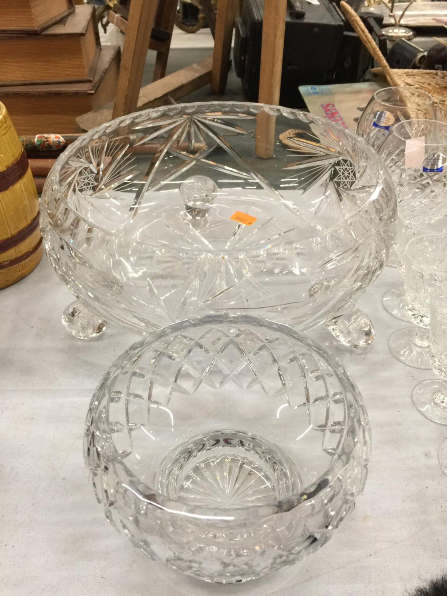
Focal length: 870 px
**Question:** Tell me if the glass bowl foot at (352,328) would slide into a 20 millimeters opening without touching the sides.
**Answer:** No.

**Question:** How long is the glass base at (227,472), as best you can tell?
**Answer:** I'd say 87 millimeters.

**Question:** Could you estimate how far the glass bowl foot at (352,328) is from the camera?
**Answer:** The glass bowl foot at (352,328) sits about 634 millimeters away.

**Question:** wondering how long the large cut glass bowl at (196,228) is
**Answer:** I'd guess 266 millimeters.

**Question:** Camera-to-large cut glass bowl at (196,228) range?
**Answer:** The depth is 703 millimeters.

